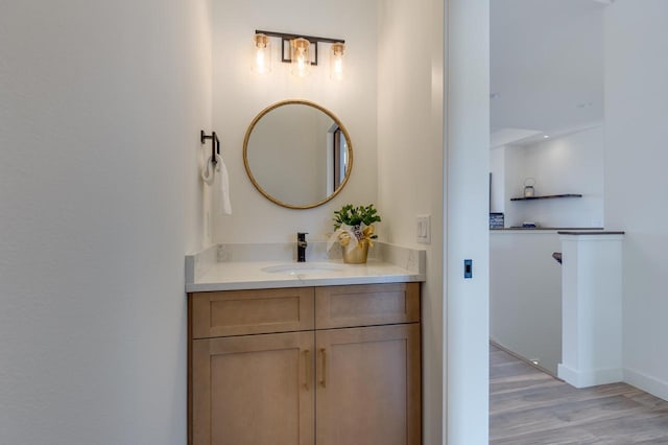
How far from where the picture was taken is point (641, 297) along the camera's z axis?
220 centimetres

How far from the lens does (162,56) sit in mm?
960

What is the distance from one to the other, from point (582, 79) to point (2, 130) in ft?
15.5

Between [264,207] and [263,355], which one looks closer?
[263,355]

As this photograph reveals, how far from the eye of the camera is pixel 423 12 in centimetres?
152

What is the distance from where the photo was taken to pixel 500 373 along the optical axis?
2355 millimetres

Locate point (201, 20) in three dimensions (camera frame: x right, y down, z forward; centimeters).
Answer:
(-64, -98, 162)

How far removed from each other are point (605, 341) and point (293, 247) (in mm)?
2209

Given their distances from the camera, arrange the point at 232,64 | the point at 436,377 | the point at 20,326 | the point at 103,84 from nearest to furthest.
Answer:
the point at 20,326
the point at 103,84
the point at 436,377
the point at 232,64

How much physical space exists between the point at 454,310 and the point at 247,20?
6.53 feet

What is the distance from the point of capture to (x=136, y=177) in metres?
0.76

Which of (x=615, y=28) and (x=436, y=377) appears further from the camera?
(x=615, y=28)

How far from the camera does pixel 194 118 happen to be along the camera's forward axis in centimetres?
146

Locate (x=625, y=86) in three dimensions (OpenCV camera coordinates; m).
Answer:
(2.03, -0.95, 2.32)

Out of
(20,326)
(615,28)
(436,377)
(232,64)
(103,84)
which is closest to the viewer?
(20,326)

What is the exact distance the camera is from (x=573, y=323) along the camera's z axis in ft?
7.47

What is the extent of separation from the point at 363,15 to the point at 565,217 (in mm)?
5237

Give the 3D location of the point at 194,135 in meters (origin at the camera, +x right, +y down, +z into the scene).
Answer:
(-0.61, -0.38, 1.45)

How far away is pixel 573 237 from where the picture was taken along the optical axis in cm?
231

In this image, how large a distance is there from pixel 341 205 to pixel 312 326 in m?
0.92

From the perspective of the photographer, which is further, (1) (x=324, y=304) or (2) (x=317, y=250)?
(2) (x=317, y=250)

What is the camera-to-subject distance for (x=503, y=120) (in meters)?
4.95

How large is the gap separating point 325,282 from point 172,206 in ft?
2.20
